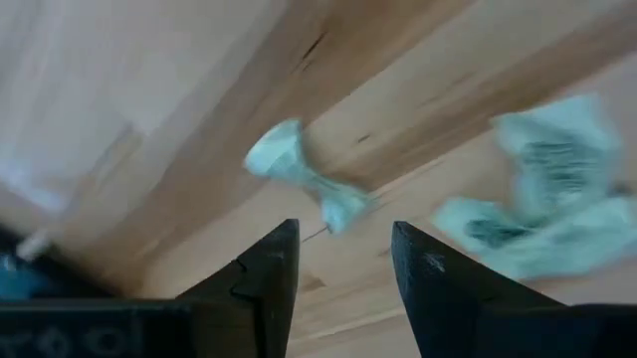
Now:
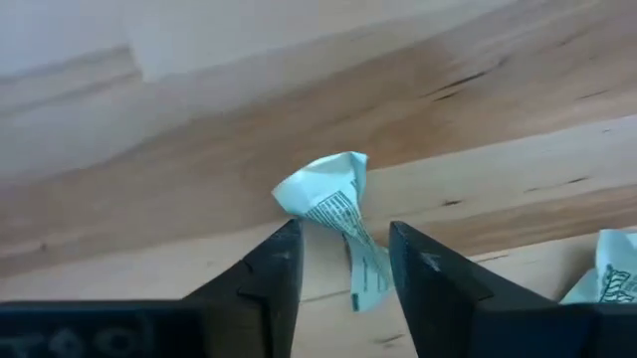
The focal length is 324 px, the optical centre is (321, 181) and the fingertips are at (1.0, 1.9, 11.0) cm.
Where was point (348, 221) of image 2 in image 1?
[295, 173]
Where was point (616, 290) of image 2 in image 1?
[555, 163]
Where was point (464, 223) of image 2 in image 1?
[383, 149]
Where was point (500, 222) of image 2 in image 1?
[415, 138]
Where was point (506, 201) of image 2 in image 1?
[409, 119]
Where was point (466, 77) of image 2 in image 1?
[310, 47]
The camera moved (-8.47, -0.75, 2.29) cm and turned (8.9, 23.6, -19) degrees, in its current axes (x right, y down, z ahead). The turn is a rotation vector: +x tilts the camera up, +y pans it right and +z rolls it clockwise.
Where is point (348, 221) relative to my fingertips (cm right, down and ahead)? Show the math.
Match in image 1: (295, 173)
Lens distortion: small
With the camera's turn undone = (295, 173) rotated by (-8.9, -23.6, 19) degrees = (145, 192)
Parallax in x = 145 - 348 = -203 px
Pixels from centre = 145 - 321 = -176 px
Depth = (focal length * move right - pixels from centre * move ahead) / parallax = (324 * (-8.47) - (-176) * 2.29) / (-203) = (-2744.28 - (-403.04)) / (-203) = -2341.24 / (-203) = 11.5 cm
Right of the camera = (x - centre x) * depth / focal length = (348 - 321) * 11.5 / 324 = 1.0 cm
Down from the camera = (y - centre y) * depth / focal length = (221 - 181) * 11.5 / 324 = 1.4 cm
From the fingertips = (right, down, depth) - fingertips = (1.0, 1.4, 11.5) - (1.0, 1.9, 11.0) = (0.0, -0.5, 0.5) cm
If I closed now, would that point be between the fingertips? maybe
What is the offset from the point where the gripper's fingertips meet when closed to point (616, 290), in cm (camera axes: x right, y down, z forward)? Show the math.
Match in image 1: (555, 163)
Lens distortion: small
With the camera's turn undone = (555, 163) rotated by (-8.9, -23.6, 19) degrees = (382, 258)
Parallax in x = 382 - 616 = -234 px
Pixels from centre = 382 - 321 = 61 px
Depth = (focal length * move right - pixels from centre * move ahead) / parallax = (324 * (-8.47) - 61 * 2.29) / (-234) = (-2744.28 - 139.69) / (-234) = -2883.97 / (-234) = 12.3 cm
Right of the camera ~ 11.4 cm
Down from the camera ~ 4.2 cm
From the fingertips = (right, down, depth) - fingertips = (11.4, 4.2, 12.3) - (1.0, 1.9, 11.0) = (10.4, 2.3, 1.3) cm
If I closed now, would that point be between the fingertips? no
